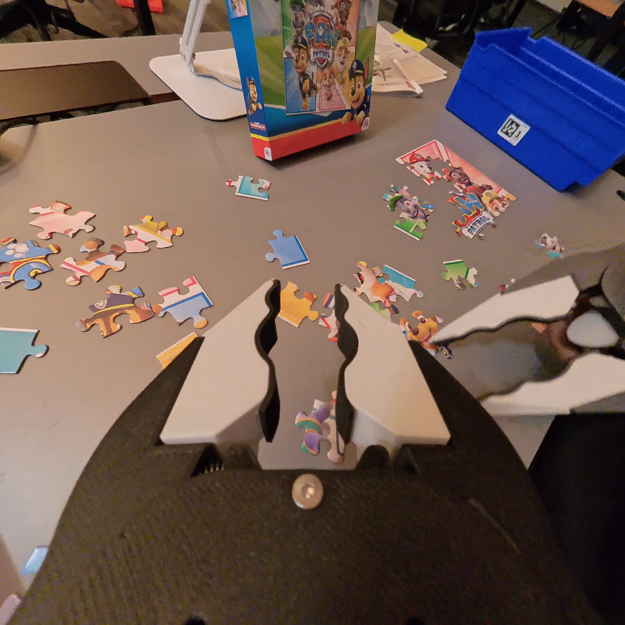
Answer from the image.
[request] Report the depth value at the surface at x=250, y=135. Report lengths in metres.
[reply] Approximately 0.358 metres
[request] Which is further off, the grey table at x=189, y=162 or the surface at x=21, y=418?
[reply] The grey table at x=189, y=162
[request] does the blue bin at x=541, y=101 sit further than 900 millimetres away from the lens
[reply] No
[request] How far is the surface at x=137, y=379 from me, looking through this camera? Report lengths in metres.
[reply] Approximately 0.196 metres
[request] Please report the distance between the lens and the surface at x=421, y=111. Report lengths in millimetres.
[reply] Approximately 489 millimetres
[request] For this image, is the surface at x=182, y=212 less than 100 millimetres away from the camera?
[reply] No
